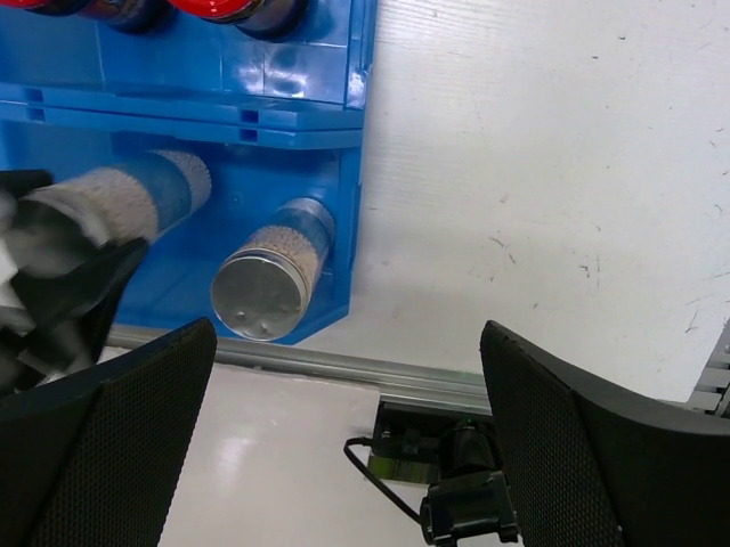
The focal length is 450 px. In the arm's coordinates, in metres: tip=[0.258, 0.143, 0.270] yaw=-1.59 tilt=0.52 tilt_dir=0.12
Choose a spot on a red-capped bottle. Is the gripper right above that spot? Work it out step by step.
Red-capped bottle: pixel (265, 19)
Going straight down, the gripper lands at: (382, 191)
Gap right in the image ≈ -0.071 m
Gap up in the image ≈ 0.120 m
Image right, in the arm's axes = (cos(yaw), sin(yaw)) = (cos(-1.59), sin(-1.59)) = (-0.019, -1.000)
Image up, in the arm's axes = (-sin(yaw), cos(yaw)) = (1.000, -0.019)
Move = gap right × image right + gap up × image up = -0.071 × (-0.019, -1.000) + 0.120 × (1.000, -0.019) = (0.121, 0.069) m
Target = tip + move = (0.258, 0.143) + (0.121, 0.069) = (0.379, 0.212) m
Length of the move = √(0.121² + 0.069²) = 0.139 m
Lined up (within 0.02 m)? 0.139 ≥ 0.02, so no
